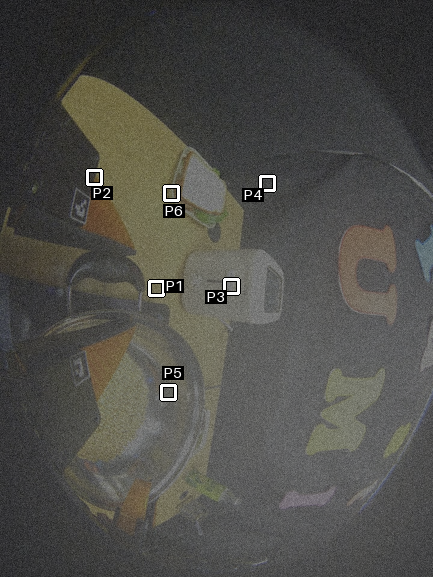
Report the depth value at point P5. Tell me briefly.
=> 209 mm or so.
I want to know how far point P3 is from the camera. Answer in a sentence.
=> It's about 274 mm away.
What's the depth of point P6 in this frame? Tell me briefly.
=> 279 mm.
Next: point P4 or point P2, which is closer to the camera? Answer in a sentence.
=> Point P2 is closest.
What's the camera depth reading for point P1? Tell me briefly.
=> 288 mm, roughly.
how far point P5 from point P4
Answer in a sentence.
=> That's roughly 677 mm.
